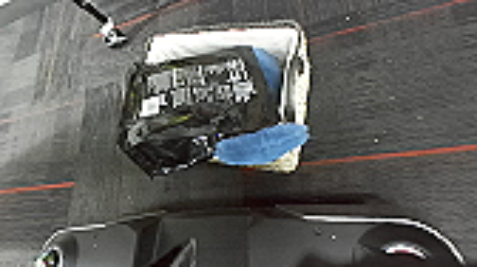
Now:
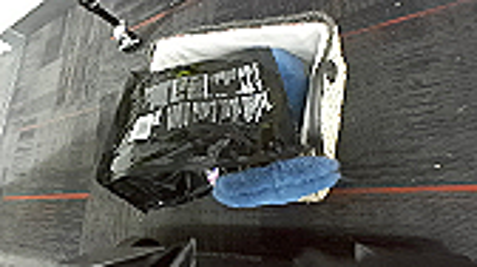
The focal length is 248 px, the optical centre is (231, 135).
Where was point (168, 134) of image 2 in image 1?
[175, 111]
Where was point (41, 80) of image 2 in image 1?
[15, 75]
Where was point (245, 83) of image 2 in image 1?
[234, 73]
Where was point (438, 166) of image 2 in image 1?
[377, 140]
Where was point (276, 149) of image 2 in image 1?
[262, 121]
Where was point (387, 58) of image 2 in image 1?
[340, 59]
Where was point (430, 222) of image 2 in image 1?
[371, 182]
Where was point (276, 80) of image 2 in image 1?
[258, 72]
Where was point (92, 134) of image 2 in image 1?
[77, 126]
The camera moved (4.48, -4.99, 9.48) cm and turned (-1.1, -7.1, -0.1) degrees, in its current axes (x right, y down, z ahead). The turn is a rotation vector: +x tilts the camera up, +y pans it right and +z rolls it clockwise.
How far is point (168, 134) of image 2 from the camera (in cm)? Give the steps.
Same point in image 1: (175, 111)
Lens distortion: small
With the camera's turn undone = (175, 111) rotated by (1.1, 7.1, 0.1) degrees = (207, 107)
Disparity in x = 207 - 168 = 39 px
Pixels from centre = 207 - 231 = -24 px
Depth = (focal length * move right - pixels from centre * move ahead) / disparity = (248 * 4.48 - (-24) * 9.48) / 39 = (1111.04 - (-227.52)) / 39 = 1338.56 / 39 = 34.3 cm
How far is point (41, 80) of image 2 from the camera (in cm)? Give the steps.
Same point in image 1: (15, 75)
Lens distortion: small
With the camera's turn undone = (15, 75) rotated by (1.1, 7.1, 0.1) degrees = (63, 75)
Disparity in x = 63 - 41 = 22 px
Pixels from centre = 63 - 231 = -168 px
Depth = (focal length * move right - pixels from centre * move ahead) / disparity = (248 * 4.48 - (-168) * 9.48) / 22 = (1111.04 - (-1592.64)) / 22 = 2703.68 / 22 = 122.9 cm
